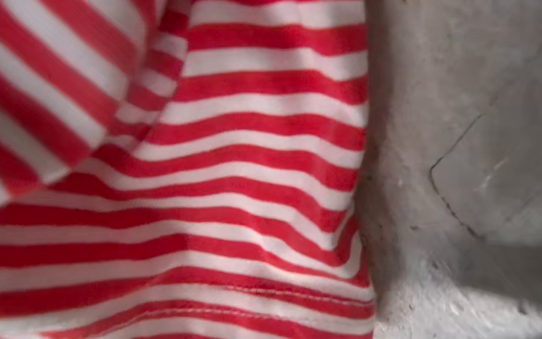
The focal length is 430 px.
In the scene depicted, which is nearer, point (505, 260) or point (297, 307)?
point (505, 260)

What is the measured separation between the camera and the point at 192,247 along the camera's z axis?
11.3 centimetres

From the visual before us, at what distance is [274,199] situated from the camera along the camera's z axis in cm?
10.2

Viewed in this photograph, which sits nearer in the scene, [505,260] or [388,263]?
[505,260]

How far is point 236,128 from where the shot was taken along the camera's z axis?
0.325 feet

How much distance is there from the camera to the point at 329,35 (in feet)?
0.281

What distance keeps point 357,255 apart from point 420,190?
22 millimetres

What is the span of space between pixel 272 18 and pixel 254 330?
0.070 metres

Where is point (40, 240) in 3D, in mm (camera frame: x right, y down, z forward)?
(-46, 14, 98)

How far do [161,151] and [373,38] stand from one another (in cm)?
5.3

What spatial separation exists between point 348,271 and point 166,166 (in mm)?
49

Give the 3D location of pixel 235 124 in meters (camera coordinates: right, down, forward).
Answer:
(-0.007, -0.009, 0.099)

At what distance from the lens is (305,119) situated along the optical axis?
93 millimetres

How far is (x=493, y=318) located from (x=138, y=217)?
0.086 meters

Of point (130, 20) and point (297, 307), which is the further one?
point (297, 307)

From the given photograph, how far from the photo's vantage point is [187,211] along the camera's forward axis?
11.1cm

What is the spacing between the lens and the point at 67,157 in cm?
8.6

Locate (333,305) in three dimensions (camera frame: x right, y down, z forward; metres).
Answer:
(0.016, 0.032, 0.106)

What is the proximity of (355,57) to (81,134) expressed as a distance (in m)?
0.052

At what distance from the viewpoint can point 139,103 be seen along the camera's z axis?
0.099 metres

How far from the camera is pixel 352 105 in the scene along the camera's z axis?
8.8 cm
